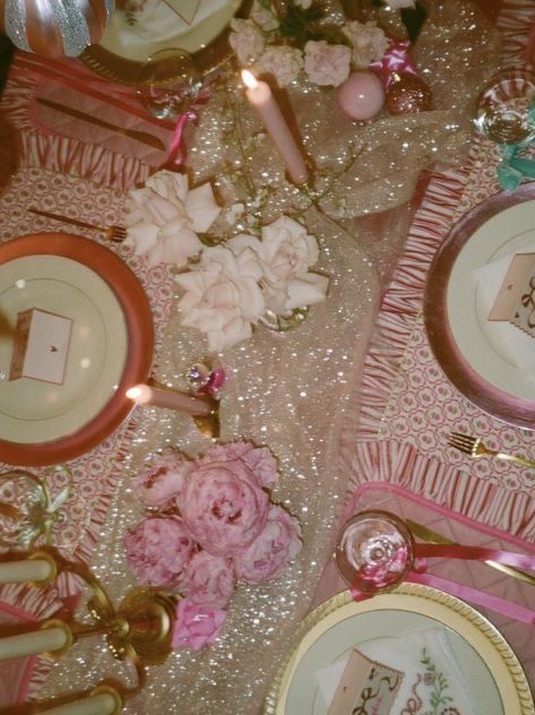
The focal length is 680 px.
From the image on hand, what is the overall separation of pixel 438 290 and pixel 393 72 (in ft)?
1.21

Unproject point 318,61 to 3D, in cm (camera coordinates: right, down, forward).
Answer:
(8, -46, 107)

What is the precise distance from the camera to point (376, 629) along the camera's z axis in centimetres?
103

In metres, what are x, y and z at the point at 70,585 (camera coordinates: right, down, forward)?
(-0.33, 0.38, 1.15)

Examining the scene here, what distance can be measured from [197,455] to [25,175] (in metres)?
0.59

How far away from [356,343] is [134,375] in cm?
37

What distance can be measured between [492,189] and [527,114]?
128 millimetres

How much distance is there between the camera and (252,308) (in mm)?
946

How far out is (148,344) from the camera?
3.67 ft

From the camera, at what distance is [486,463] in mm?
1063

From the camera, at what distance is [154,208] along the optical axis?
0.96 meters

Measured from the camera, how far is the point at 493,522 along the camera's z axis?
1.06 m

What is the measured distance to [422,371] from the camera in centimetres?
108

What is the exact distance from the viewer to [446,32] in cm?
112

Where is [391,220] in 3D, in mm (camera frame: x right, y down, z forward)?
(204, -226, 1120)

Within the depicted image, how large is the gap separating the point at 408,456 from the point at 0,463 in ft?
2.21

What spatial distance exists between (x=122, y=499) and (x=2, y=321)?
354mm

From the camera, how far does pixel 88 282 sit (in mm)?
1121
